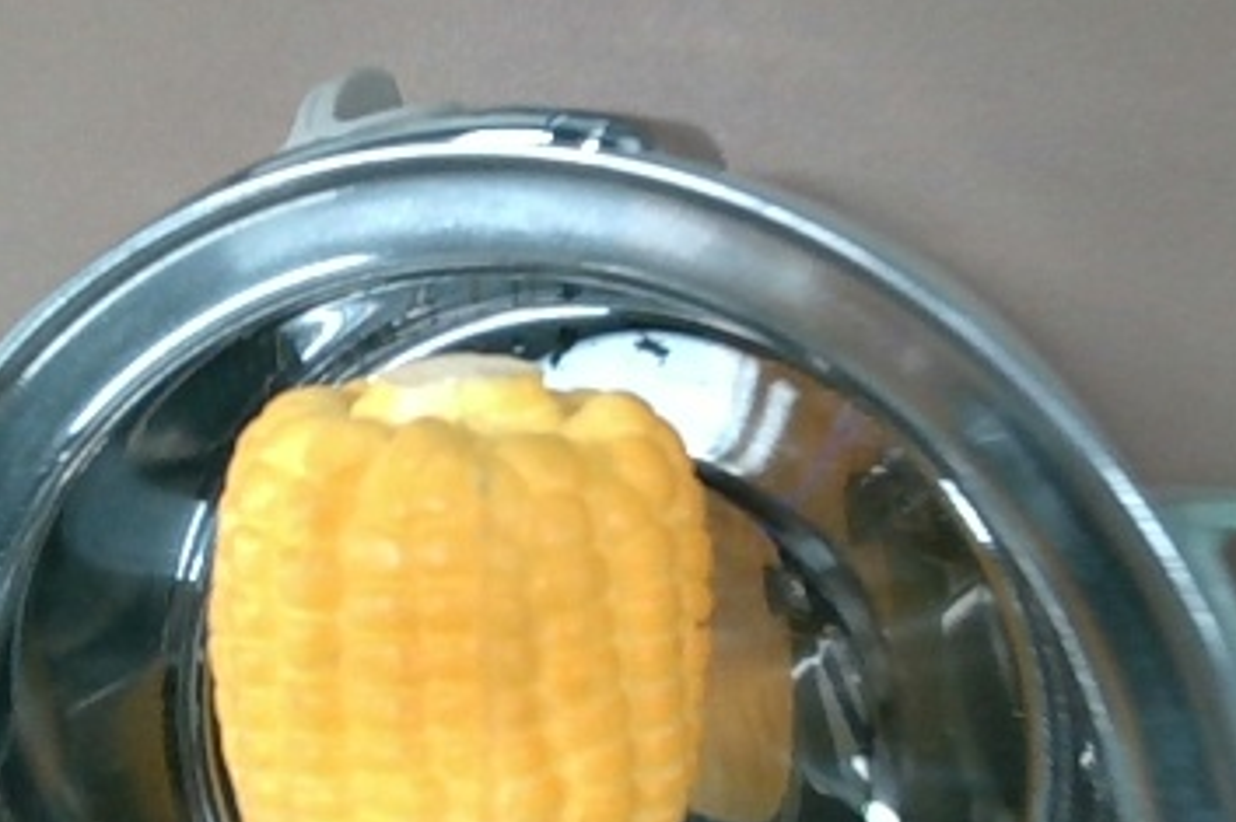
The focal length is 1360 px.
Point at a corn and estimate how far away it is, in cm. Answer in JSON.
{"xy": [460, 613], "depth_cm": 11.7}
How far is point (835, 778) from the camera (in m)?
0.29
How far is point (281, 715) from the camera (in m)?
0.12
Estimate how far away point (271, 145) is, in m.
0.35
